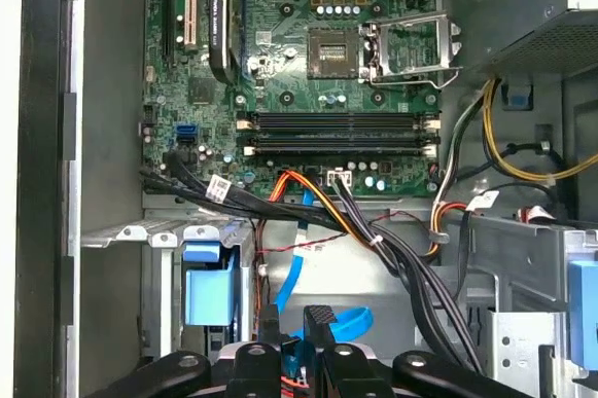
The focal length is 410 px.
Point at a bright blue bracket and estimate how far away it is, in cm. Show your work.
Position in the image: (210, 303)
Opposite edges: (186, 285), (234, 288)
Size in pixels = √((234 - 186)² + (288 - 285)²) = 48 px
Physical size ≈ 2.3 cm
Depth = focal length · physical size / size in pixels = 410 · 2.3 / 48 = 19.6 cm
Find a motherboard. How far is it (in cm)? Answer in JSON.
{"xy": [285, 65], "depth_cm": 34.0}
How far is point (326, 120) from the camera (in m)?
0.329
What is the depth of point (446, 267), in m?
0.288
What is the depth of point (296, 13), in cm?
34.1
